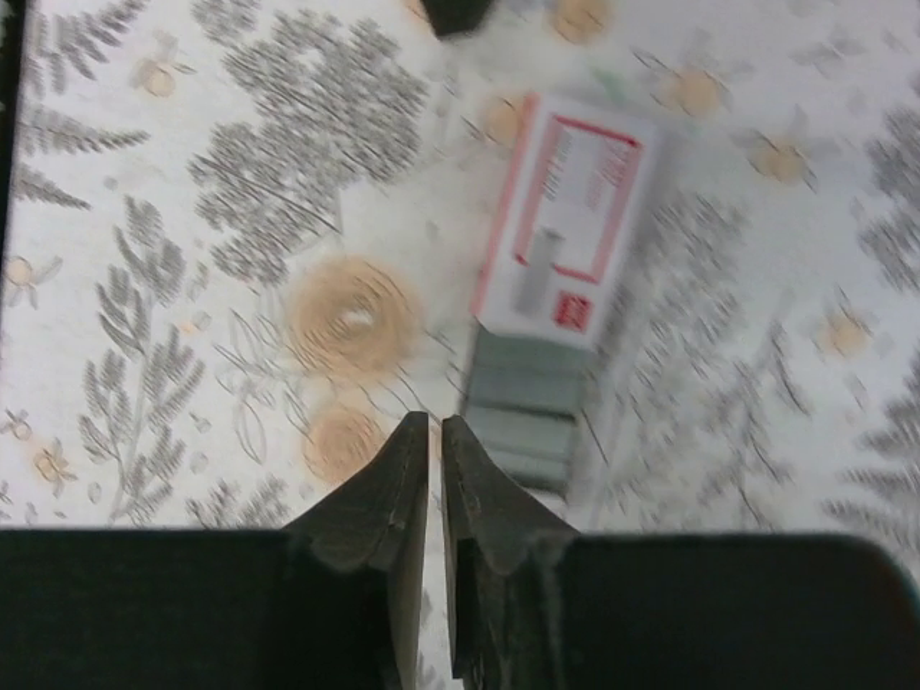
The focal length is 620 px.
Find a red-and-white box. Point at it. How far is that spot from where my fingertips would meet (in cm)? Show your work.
Where the fingertips would meet: pixel (433, 428), depth ≈ 14.9 cm
Red-and-white box: pixel (585, 157), depth ≈ 17.9 cm
Ahead = object depth − fingertip depth = 17.9 − 14.9 = 3.0 cm
Right of the fingertips ≈ 4.4 cm
Down from the fingertips ≈ -7.4 cm
Straight-line distance = √(ahead² + right² + down²) = √(3.0² + 4.4² + (-7.4)²) = 9.1 cm
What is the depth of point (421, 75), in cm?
18.4
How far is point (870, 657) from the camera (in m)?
0.029
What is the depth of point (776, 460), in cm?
21.3
